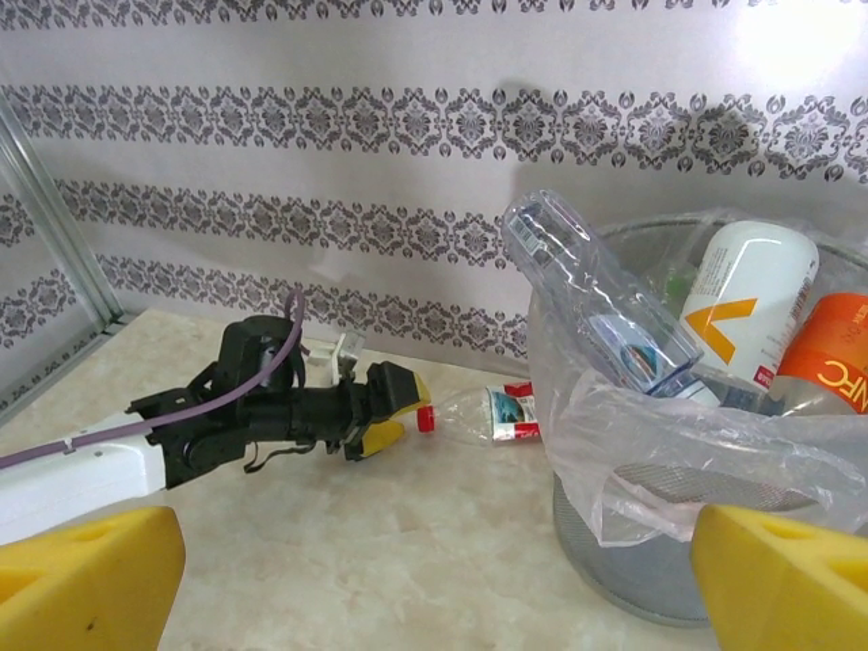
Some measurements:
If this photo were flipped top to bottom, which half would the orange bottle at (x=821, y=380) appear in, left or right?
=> Right.
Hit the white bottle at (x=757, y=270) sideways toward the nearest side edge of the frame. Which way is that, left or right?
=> Right.
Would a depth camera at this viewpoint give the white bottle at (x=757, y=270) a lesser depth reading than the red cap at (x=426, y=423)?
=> Yes.
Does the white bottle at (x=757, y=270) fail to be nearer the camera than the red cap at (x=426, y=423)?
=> No.
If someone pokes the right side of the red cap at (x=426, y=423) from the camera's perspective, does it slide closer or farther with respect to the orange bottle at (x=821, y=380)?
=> Farther.
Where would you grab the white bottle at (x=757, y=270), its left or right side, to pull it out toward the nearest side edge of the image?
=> Right.
